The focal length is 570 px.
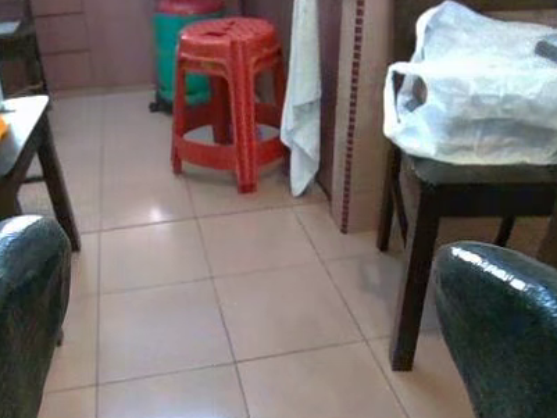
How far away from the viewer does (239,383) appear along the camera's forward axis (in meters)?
1.115

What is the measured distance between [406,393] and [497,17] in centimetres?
76.1

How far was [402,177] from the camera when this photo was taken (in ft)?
4.298

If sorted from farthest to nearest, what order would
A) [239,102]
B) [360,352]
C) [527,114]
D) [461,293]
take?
[239,102], [360,352], [527,114], [461,293]

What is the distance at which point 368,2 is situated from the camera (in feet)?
3.945

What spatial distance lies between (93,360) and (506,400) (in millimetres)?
1183

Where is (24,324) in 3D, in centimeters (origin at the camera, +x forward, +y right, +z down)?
(7.5, -3.5, 1.6)

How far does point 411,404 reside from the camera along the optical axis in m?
1.082

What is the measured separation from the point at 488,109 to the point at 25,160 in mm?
803

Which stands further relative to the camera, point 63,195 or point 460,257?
point 63,195

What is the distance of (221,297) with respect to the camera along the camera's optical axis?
1329 millimetres

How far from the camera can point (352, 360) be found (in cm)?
117.3

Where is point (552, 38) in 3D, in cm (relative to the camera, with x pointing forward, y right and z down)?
(53.8, 24.4, -15.3)

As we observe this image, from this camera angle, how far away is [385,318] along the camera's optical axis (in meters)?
1.279

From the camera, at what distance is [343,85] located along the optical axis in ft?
4.452

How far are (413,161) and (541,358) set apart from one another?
0.908 meters

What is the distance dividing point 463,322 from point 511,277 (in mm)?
15

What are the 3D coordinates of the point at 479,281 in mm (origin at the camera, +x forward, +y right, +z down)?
(93, 32, 11)

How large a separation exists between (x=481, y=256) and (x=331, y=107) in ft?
4.663

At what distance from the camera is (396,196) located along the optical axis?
1358mm

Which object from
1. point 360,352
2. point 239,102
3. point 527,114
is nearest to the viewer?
point 527,114

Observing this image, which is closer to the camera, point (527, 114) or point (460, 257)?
point (460, 257)

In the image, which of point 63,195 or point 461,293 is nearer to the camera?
point 461,293
